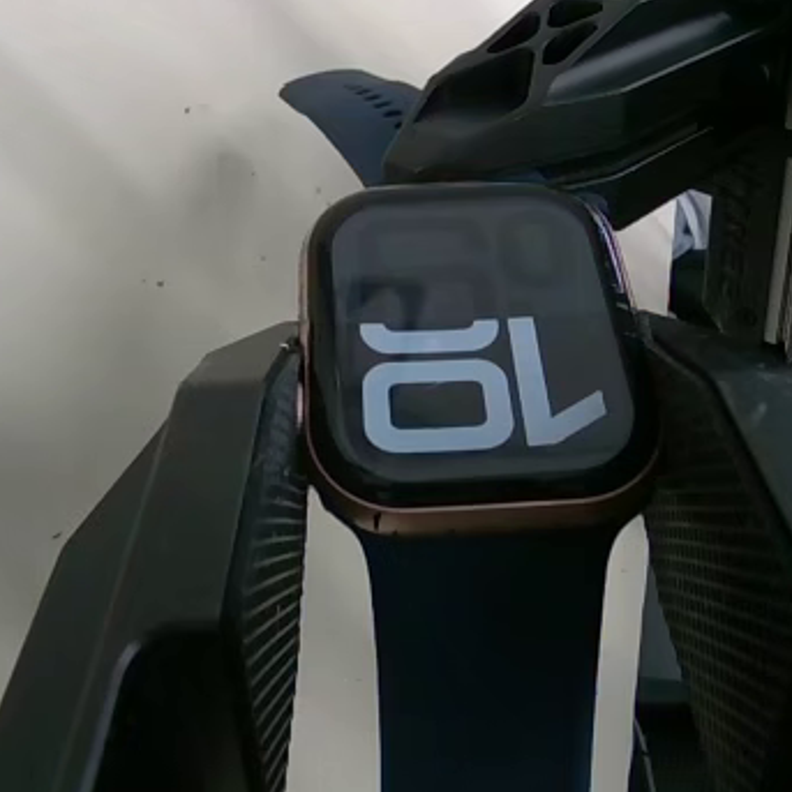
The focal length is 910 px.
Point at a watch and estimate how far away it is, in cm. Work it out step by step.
Pixel: (479, 375)
Edge pixels: (326, 504), (640, 504)
Size in the image = 640 - 326 = 314 px
Actual size: about 2.9 cm
Distance = focal length * actual size / size in the image = 910 * 2.9 / 314 = 8.4 cm
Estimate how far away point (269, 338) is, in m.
0.096
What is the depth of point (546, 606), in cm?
8.8
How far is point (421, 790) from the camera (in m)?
0.091
